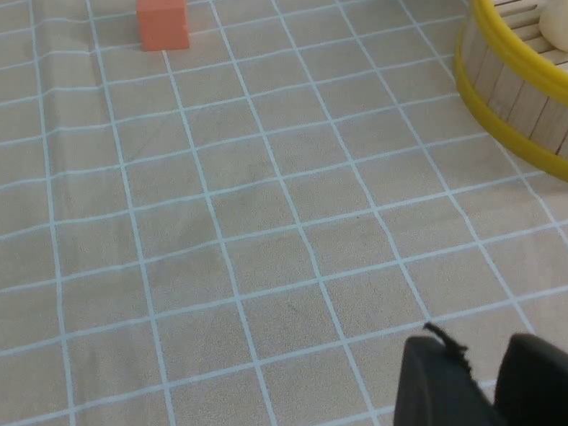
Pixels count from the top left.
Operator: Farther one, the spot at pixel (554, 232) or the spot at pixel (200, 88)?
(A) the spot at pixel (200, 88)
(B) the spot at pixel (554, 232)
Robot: A
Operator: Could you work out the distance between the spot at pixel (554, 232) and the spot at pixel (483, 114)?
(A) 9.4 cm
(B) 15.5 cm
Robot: A
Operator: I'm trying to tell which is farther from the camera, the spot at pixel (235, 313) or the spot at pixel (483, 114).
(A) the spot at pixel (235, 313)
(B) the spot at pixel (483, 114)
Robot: B
